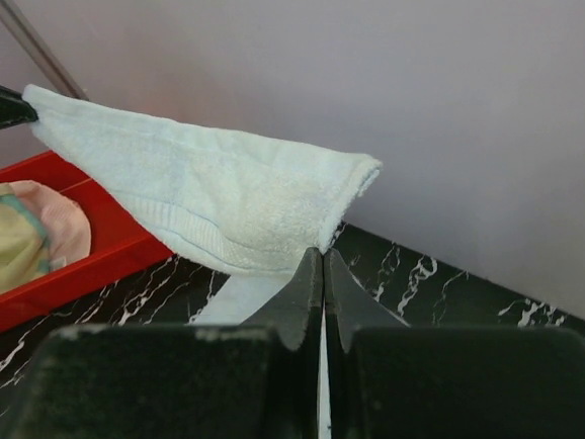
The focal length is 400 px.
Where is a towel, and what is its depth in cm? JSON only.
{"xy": [239, 201], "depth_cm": 19.5}
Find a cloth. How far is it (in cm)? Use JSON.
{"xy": [62, 216], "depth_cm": 64.7}
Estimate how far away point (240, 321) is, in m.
0.513
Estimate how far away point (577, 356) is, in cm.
3.3
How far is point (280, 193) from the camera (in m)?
0.179
